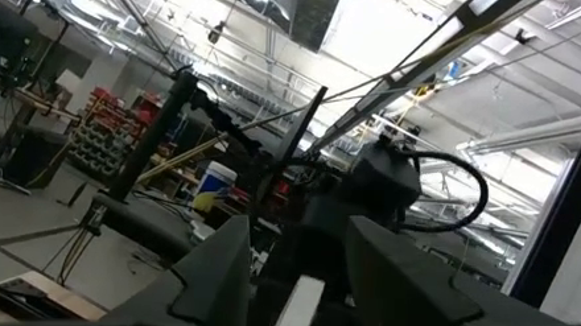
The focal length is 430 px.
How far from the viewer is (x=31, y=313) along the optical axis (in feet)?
2.016

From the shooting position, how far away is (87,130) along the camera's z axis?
3810 mm

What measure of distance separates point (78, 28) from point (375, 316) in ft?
17.152

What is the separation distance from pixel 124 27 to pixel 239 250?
5124 millimetres

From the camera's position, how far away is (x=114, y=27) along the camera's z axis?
15.146 ft

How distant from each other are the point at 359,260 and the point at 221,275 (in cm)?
3.6

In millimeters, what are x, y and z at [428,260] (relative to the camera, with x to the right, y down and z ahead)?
(25, 18, 80)

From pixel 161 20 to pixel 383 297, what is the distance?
16.290 feet

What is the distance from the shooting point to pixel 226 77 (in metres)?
4.709

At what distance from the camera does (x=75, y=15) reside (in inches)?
178.66

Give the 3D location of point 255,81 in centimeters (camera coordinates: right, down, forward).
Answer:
(-39.4, -90.1, 469.4)

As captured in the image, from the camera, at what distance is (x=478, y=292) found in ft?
0.224

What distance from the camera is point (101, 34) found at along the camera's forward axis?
4.606 metres

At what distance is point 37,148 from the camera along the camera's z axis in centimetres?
356.5

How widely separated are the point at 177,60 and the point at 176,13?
0.493 meters

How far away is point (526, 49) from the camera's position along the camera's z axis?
300.7 centimetres

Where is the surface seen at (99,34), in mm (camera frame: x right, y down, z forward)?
(-2131, -1428, 4603)
